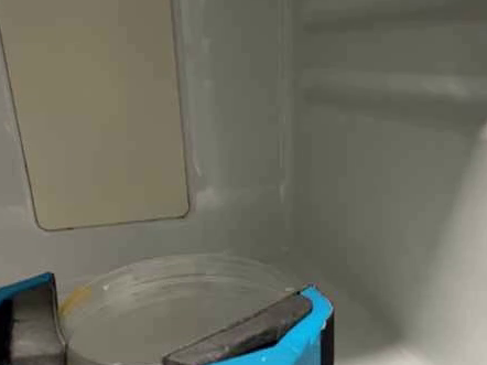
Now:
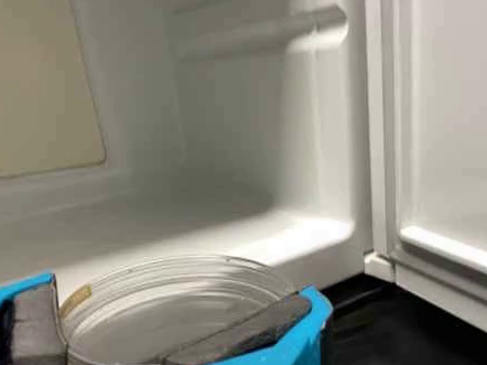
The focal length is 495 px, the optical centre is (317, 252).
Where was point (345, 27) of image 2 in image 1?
out of view
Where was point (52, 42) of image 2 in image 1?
[139, 60]
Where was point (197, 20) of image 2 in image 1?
[338, 49]
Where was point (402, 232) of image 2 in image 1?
out of view
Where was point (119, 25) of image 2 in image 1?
[232, 44]
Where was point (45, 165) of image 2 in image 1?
[109, 218]
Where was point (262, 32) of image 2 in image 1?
[442, 90]
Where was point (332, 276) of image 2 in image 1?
out of view
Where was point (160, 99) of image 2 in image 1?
[269, 144]
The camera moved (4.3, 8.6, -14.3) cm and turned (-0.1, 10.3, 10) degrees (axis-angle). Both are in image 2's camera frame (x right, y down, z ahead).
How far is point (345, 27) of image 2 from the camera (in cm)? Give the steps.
In image 1: out of view, so can't triangulate
Depth by eye ~ 30.4 cm
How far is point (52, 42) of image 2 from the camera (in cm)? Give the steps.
In image 1: (139, 60)
Lens distortion: small
Without the rotation = (139, 60) rotated by (0.1, -10.3, -10) degrees = (-5, 86)
Shift in x = -5 - 52 = -57 px
Pixels from centre = -5 - 317 = -322 px
Depth = (focal length * move right - pixels from centre * move ahead) / shift = (495 * 4.3 - (-322) * (-14.3)) / (-57) = (2128.5 - 4604.6) / (-57) = -2476.1 / (-57) = 43.4 cm
